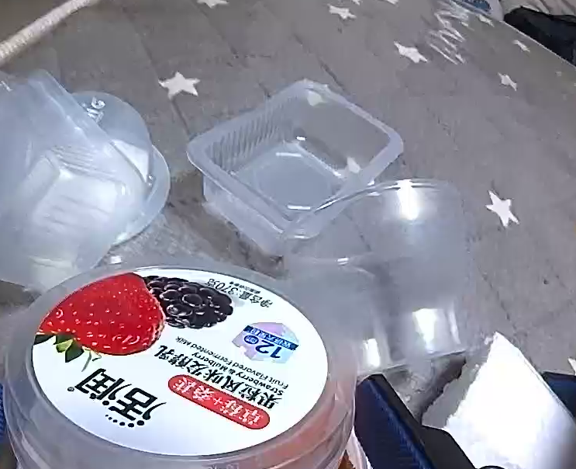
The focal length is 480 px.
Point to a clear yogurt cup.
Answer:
(177, 362)

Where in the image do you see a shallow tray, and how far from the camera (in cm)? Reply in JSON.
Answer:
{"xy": [294, 160], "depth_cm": 22.4}

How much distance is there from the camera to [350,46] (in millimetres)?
328

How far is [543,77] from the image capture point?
0.42 meters

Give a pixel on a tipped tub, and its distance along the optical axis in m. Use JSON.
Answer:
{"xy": [53, 168], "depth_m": 0.130}

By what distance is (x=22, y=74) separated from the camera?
0.748 ft

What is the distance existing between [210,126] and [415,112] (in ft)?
0.45

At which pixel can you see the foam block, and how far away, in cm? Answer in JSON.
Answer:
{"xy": [503, 424], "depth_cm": 13.7}

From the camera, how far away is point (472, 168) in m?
0.27

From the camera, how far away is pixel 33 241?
0.13 meters

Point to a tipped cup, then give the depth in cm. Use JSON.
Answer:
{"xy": [402, 276], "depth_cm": 15.0}

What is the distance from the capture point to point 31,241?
132mm

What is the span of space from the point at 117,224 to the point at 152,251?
0.03m

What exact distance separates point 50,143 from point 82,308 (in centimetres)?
5.9

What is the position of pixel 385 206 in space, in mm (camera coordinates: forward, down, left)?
(149, -9, -31)

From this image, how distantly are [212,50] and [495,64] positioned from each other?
267 millimetres

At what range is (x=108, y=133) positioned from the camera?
0.16 meters

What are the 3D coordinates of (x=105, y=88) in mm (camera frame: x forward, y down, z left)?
(233, -79, 94)

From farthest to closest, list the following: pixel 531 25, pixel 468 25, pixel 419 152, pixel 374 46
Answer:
1. pixel 531 25
2. pixel 468 25
3. pixel 374 46
4. pixel 419 152

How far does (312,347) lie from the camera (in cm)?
12.2

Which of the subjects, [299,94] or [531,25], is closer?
[299,94]

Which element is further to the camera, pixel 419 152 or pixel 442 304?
pixel 419 152
